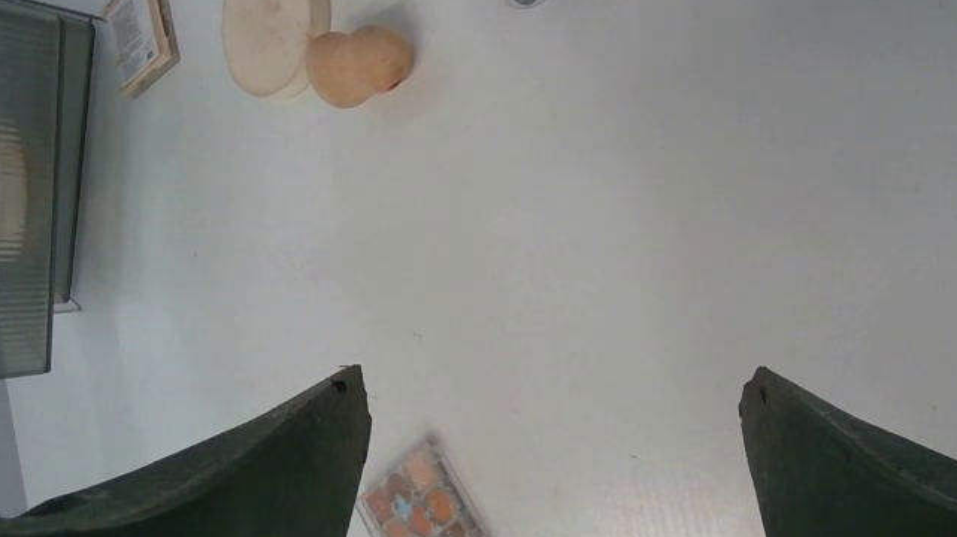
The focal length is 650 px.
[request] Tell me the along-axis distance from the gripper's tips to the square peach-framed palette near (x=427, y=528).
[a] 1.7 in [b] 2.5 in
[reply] a
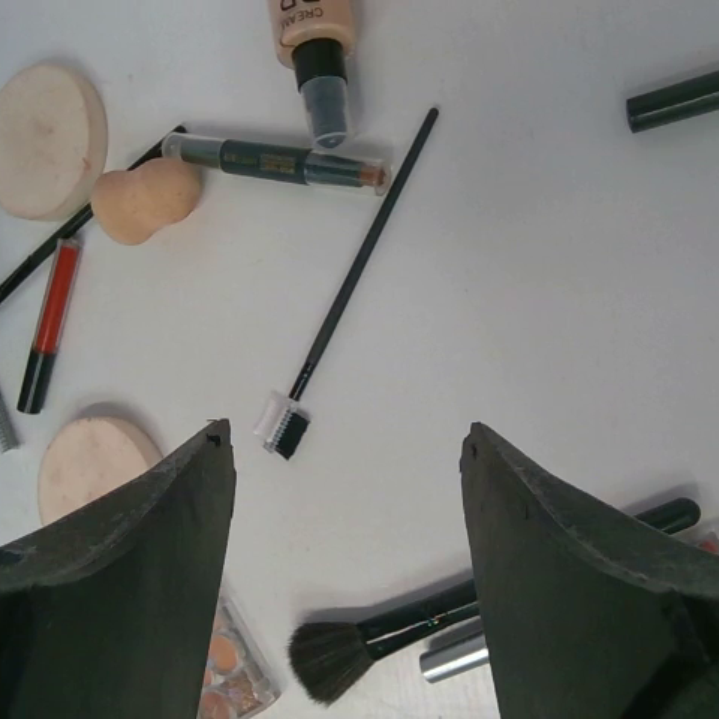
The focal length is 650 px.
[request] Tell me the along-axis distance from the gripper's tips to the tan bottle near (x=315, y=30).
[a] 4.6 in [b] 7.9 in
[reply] b
